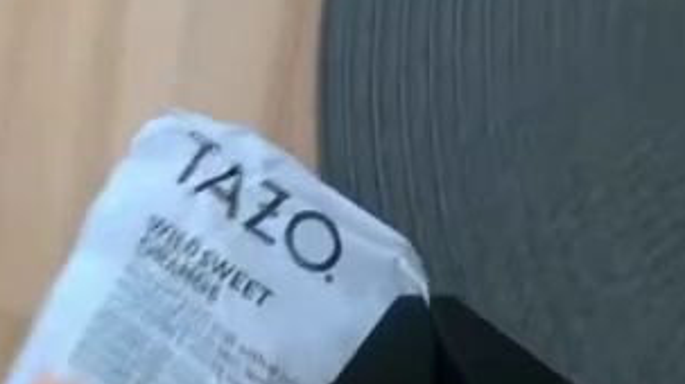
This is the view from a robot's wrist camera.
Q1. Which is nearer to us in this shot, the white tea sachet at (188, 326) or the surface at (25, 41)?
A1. The white tea sachet at (188, 326)

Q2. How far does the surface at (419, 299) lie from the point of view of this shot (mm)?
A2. ~105 millimetres

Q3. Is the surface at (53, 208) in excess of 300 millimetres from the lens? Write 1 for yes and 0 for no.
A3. 0

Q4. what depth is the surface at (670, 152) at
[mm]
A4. ~134 millimetres

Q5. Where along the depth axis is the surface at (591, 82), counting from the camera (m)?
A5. ~0.137 metres

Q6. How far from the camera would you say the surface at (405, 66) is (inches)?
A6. ~5.5 inches

